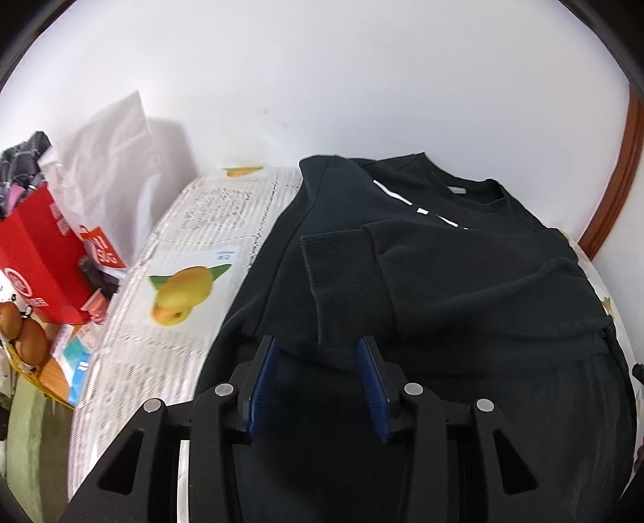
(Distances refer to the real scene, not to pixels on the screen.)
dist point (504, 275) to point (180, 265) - 33.7cm
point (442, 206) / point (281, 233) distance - 23.8cm
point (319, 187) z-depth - 25.7cm
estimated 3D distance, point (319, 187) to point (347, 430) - 23.0cm
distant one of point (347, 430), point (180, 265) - Point (180, 265)
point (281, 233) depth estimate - 21.4cm
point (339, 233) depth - 20.8cm
